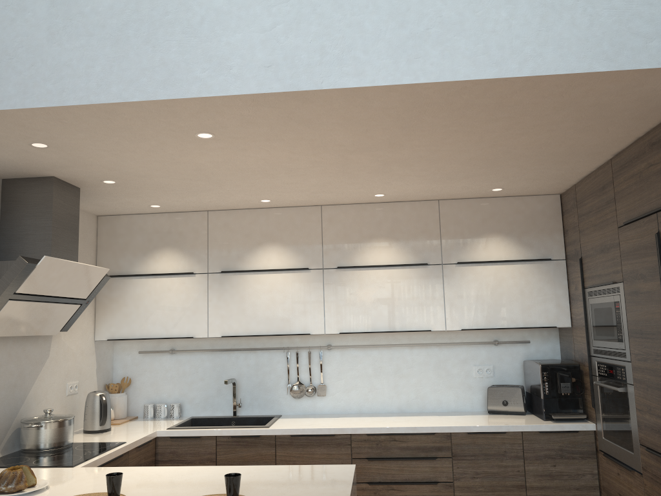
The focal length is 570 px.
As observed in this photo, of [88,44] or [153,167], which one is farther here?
[153,167]

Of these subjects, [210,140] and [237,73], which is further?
[210,140]

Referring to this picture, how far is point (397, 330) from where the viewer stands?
160 inches

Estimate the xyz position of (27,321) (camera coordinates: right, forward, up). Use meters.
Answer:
(-1.71, 3.24, -0.42)

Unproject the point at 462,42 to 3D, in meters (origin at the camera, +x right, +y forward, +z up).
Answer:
(0.50, 2.15, 0.77)

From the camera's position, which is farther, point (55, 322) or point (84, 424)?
point (84, 424)

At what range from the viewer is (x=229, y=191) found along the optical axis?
3.74 meters

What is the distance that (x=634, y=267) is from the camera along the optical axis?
9.74ft

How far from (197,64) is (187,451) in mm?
2655

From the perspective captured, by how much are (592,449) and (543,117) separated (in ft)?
7.38

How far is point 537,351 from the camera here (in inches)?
168

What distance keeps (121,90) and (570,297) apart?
3191 millimetres

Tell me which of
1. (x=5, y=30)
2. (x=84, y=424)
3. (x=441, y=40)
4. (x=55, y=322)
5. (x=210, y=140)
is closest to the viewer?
(x=441, y=40)

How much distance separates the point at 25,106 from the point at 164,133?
1.85 feet

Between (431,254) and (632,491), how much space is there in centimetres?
186

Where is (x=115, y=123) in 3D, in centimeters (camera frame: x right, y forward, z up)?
(-93, 246, 53)

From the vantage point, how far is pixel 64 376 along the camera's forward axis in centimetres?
384

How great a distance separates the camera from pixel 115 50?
226cm

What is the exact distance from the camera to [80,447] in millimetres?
3314

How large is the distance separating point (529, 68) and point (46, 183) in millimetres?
2623

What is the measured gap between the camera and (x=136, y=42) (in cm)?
226

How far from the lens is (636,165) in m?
2.90

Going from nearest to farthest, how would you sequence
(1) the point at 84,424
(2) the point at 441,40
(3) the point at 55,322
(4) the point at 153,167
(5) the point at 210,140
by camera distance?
(2) the point at 441,40 < (5) the point at 210,140 < (4) the point at 153,167 < (3) the point at 55,322 < (1) the point at 84,424
